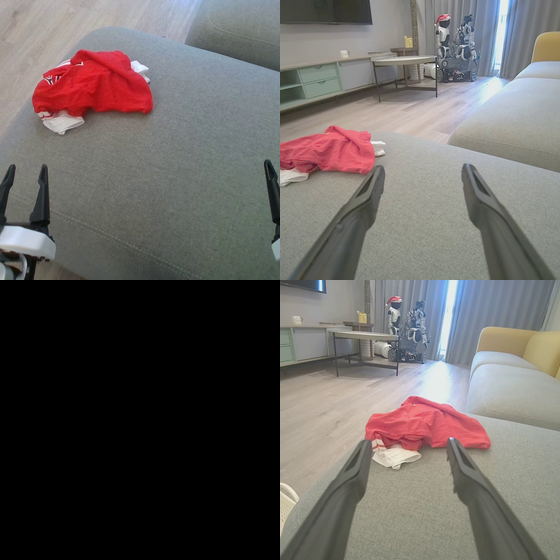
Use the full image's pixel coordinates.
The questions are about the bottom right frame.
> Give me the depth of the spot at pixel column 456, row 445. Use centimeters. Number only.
10.0
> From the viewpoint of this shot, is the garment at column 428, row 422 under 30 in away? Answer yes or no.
yes
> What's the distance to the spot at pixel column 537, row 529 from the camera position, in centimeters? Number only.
23.7
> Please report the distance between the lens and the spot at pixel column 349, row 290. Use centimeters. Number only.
289.0
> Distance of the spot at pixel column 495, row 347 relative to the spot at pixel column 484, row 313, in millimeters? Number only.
1045
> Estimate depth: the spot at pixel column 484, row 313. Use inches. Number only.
134.9
